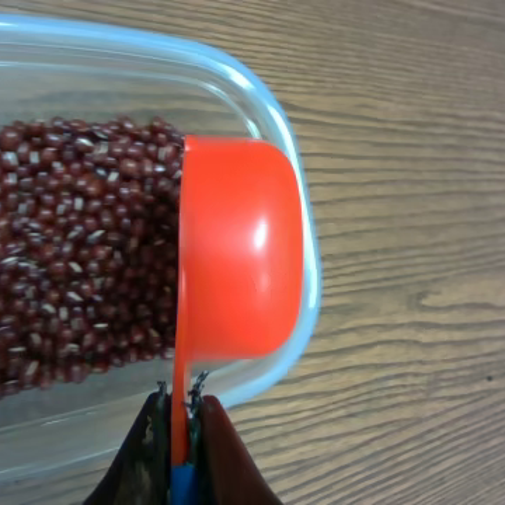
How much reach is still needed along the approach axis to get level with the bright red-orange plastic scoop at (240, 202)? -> 0.020 m.
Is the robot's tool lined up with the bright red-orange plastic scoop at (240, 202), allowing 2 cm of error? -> Nope.
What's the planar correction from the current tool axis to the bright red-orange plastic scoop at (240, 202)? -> 0.010 m right, 0.040 m up.
